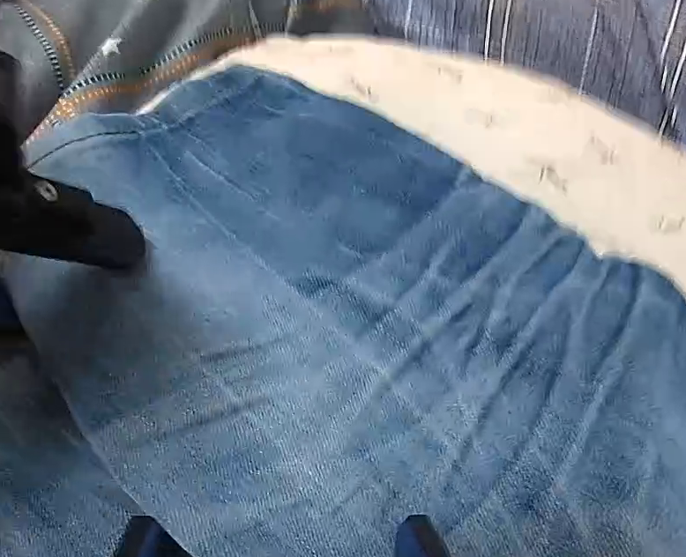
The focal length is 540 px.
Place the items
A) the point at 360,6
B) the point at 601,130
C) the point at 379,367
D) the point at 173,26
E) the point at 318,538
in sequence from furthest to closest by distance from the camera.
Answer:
the point at 360,6
the point at 173,26
the point at 601,130
the point at 379,367
the point at 318,538

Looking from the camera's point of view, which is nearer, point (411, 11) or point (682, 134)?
point (682, 134)

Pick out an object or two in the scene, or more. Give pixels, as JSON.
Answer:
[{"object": "cream leaf-print cloth", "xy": [619, 172]}]

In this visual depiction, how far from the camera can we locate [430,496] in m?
0.115

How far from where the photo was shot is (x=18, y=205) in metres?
0.104

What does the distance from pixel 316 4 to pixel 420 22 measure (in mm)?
82

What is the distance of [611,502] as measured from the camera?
112 mm

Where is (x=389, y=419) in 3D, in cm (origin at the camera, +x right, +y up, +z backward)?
(1.2, -3.4, -12.9)

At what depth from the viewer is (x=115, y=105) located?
300mm

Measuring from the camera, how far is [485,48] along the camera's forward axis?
369 mm

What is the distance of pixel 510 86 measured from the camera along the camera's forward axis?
28.8cm

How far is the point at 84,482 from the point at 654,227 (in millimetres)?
227

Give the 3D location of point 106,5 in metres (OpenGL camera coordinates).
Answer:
(-0.146, 0.190, -0.306)

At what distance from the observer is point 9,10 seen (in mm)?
272

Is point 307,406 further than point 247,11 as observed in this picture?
No

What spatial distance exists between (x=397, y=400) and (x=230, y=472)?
0.045m

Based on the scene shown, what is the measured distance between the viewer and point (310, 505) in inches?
4.42

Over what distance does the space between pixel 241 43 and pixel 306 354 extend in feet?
0.951
